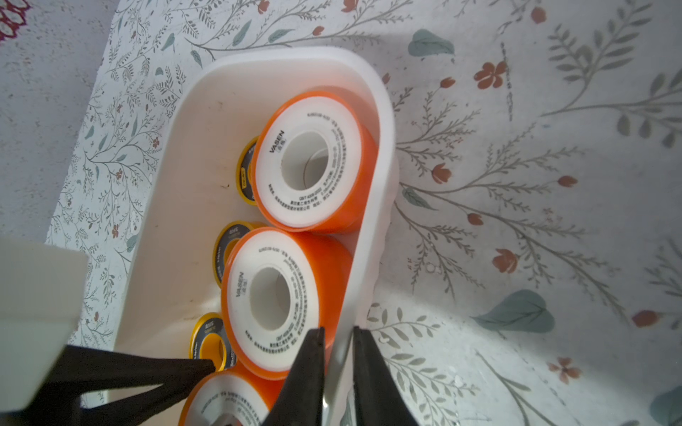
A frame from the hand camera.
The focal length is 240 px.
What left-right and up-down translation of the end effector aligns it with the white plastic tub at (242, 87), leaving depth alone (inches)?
2.6 inches left / 3.3 inches up
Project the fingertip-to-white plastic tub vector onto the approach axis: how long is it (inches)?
4.6 inches
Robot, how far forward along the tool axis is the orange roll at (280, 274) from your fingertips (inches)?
1.7 inches
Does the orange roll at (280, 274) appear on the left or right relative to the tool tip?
left
